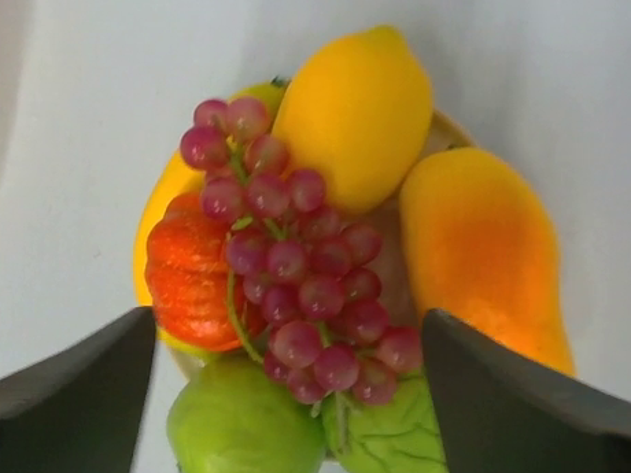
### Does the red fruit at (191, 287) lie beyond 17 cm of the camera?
Yep.

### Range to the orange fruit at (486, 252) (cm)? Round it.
21

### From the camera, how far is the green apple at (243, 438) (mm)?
238

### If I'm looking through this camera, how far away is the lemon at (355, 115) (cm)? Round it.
22

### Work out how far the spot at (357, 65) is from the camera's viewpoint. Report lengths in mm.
226

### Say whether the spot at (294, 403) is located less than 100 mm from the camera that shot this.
Nope.

